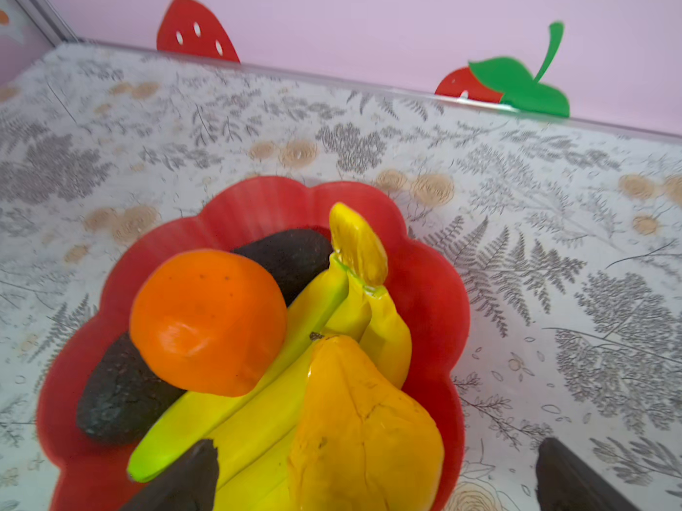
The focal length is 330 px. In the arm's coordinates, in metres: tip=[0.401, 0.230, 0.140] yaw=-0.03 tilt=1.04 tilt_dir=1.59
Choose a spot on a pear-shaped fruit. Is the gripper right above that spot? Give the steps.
Pear-shaped fruit: at (368, 447)
Spot straight below the gripper: (381, 468)
Gap right in the image ≈ -0.005 m
Gap up in the image ≈ 0.006 m
Image right, in the arm's axes = (cos(yaw), sin(yaw)) = (cos(-0.03), sin(-0.03)) = (1.000, -0.030)
Image up, in the arm's axes = (-sin(yaw), cos(yaw)) = (0.030, 1.000)
Move = gap right × image right + gap up × image up = -0.005 × (1.000, -0.030) + 0.006 × (0.030, 1.000) = (-0.005, 0.006) m
Target = tip + move = (0.401, 0.230) + (-0.005, 0.006) = (0.396, 0.236) m
Distance to move = √((-0.005)² + 0.006²) = 0.008 m
Lined up (within 0.02 m)? 0.008 < 0.02, so yes
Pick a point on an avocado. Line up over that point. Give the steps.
Avocado: at (126, 398)
Spot straight below the gripper: (381, 468)
Gap right in the image ≈ -0.143 m
Gap up in the image ≈ 0.035 m
Image right, in the arm's axes = (cos(yaw), sin(yaw)) = (cos(-0.03), sin(-0.03)) = (1.000, -0.030)
Image up, in the arm's axes = (-sin(yaw), cos(yaw)) = (0.030, 1.000)
Move = gap right × image right + gap up × image up = -0.143 × (1.000, -0.030) + 0.035 × (0.030, 1.000) = (-0.142, 0.039) m
Target = tip + move = (0.401, 0.230) + (-0.142, 0.039) = (0.259, 0.269) m
Distance to move = √((-0.142)² + 0.039²) = 0.147 m
Already lined up (within 0.02 m)? 0.147 ≥ 0.02, so no
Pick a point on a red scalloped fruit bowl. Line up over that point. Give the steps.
Red scalloped fruit bowl: at (266, 205)
Spot straight below the gripper: (381, 468)
Gap right in the image ≈ -0.091 m
Gap up in the image ≈ 0.173 m
Image right, in the arm's axes = (cos(yaw), sin(yaw)) = (cos(-0.03), sin(-0.03)) = (1.000, -0.030)
Image up, in the arm's axes = (-sin(yaw), cos(yaw)) = (0.030, 1.000)
Move = gap right × image right + gap up × image up = -0.091 × (1.000, -0.030) + 0.173 × (0.030, 1.000) = (-0.086, 0.176) m
Target = tip + move = (0.401, 0.230) + (-0.086, 0.176) = (0.315, 0.406) m
Distance to move = √((-0.086)² + 0.176²) = 0.196 m
Already lined up (within 0.02 m)? 0.196 ≥ 0.02, so no
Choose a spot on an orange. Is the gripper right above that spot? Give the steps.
Orange: at (208, 309)
Spot straight below the gripper: (381, 468)
Gap right in the image ≈ -0.079 m
Gap up in the image ≈ 0.061 m
Image right, in the arm's axes = (cos(yaw), sin(yaw)) = (cos(-0.03), sin(-0.03)) = (1.000, -0.030)
Image up, in the arm's axes = (-sin(yaw), cos(yaw)) = (0.030, 1.000)
Move = gap right × image right + gap up × image up = -0.079 × (1.000, -0.030) + 0.061 × (0.030, 1.000) = (-0.077, 0.063) m
Target = tip + move = (0.401, 0.230) + (-0.077, 0.063) = (0.324, 0.293) m
Distance to move = √((-0.077)² + 0.063²) = 0.099 m
Lined up (within 0.02 m)? 0.099 ≥ 0.02, so no
